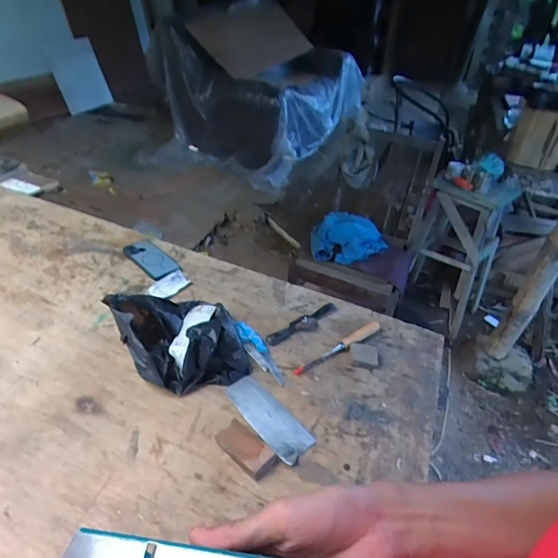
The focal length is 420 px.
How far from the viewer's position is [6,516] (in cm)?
60.2

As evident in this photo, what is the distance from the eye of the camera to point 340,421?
77.7 cm

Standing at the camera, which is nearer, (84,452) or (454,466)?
(84,452)

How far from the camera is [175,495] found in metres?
0.645

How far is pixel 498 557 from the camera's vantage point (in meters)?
0.301

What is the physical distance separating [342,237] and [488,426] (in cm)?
103.8

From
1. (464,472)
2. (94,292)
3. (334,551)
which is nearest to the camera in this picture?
(334,551)

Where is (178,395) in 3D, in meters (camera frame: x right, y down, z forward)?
(-0.187, 0.217, 0.776)

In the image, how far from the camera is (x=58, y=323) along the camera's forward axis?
904 mm

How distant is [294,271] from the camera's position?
68.80 inches

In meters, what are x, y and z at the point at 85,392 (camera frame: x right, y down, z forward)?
(-0.357, 0.210, 0.775)

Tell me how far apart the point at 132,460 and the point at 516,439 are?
66.97 inches

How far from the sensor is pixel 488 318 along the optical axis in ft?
7.733

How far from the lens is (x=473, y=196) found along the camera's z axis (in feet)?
6.449

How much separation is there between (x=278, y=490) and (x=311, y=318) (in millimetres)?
396

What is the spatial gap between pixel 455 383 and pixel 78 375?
5.470ft

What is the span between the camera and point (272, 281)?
1081 millimetres

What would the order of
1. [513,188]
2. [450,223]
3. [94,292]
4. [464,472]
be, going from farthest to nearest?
1. [450,223]
2. [513,188]
3. [464,472]
4. [94,292]

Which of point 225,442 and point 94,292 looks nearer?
point 225,442

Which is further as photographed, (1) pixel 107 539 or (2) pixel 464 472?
(2) pixel 464 472

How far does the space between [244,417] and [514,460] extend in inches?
57.75

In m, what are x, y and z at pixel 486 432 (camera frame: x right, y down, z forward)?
(0.894, 0.661, 1.800)

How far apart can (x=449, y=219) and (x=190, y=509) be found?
195.9cm
